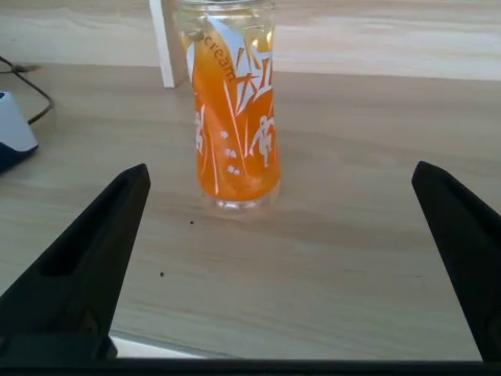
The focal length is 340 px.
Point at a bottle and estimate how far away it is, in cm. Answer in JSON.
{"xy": [225, 26], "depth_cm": 19.6}
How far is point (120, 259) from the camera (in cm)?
9.5
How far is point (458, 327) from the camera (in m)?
0.204
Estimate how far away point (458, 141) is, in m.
0.385
